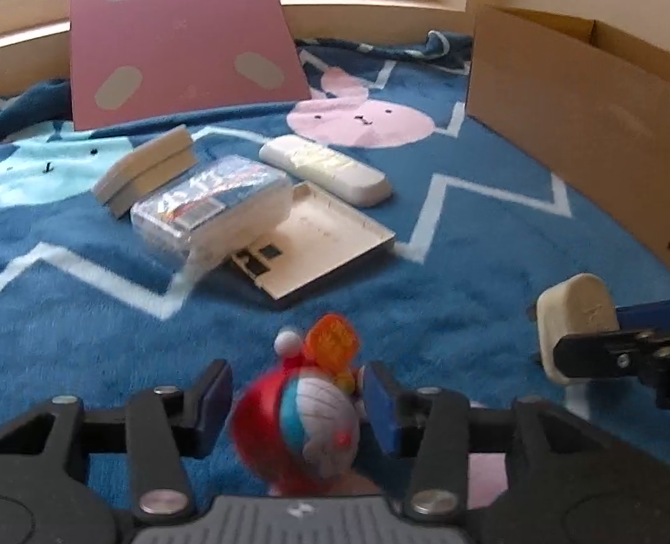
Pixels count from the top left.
Farther one, the white remote control seen at (x=326, y=169) or the pink bathroom scale seen at (x=176, y=38)?
My answer is the pink bathroom scale.
camera to the open cardboard box seen at (x=623, y=131) distance pls
About 30.2 centimetres from the camera.
camera to the blanket seen at (x=2, y=298) distance pls
It's roughly 21.8 centimetres from the lens.
distance from camera to the small beige case seen at (x=144, y=169)?
Close to 26.0 centimetres.
How far from the camera would you say the plastic-wrapped box seen at (x=206, y=211) is?
I'd say 24.0 centimetres.
